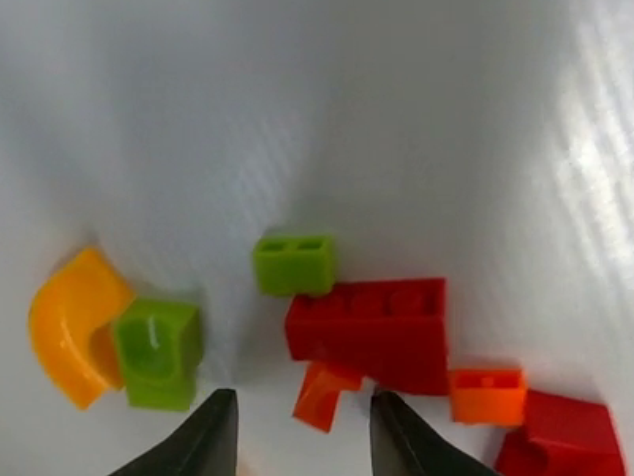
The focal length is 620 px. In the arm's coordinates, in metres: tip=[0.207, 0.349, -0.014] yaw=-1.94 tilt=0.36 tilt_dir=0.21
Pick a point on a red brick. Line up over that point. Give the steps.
Red brick: at (370, 326)
Where the gripper would land: (303, 399)
Offset right in the image ≈ 0.016 m
Offset up in the image ≈ 0.029 m
Image right, in the arm's axes = (cos(yaw), sin(yaw)) = (cos(-1.94), sin(-1.94)) = (-0.361, -0.933)
Image up, in the arm's axes = (-sin(yaw), cos(yaw)) = (0.933, -0.361)
Move = offset right * image right + offset up * image up = 0.016 * (-0.361, -0.933) + 0.029 * (0.933, -0.361) = (0.021, -0.025) m
Goal = tip + move = (0.207, 0.349) + (0.021, -0.025) = (0.228, 0.324) m
Distance to move = sqrt(0.021^2 + (-0.025)^2) = 0.033 m
Lined up before moving (within 0.02 m)? 0.033 >= 0.02, so no
